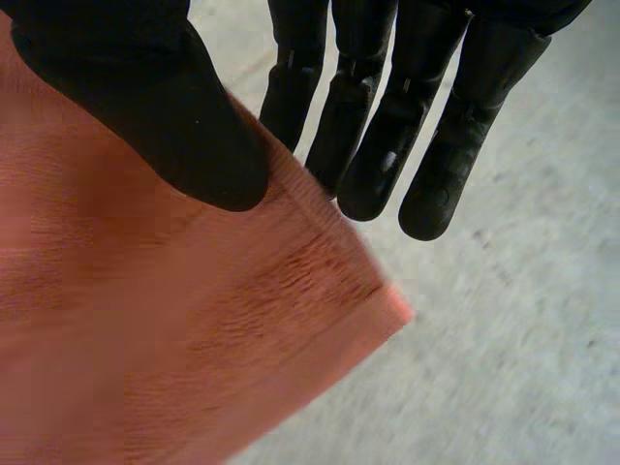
Q: what is distance between point (410, 370) and point (480, 171)
(Unit: centimetres)
A: 37.8
Q: Quick one: how much further out is point (559, 108) than point (552, 253)? (Unit: centimetres)
A: 12.2
Q: need distance point (438, 358) to point (552, 253)
(Unit: centimetres)
A: 29.9
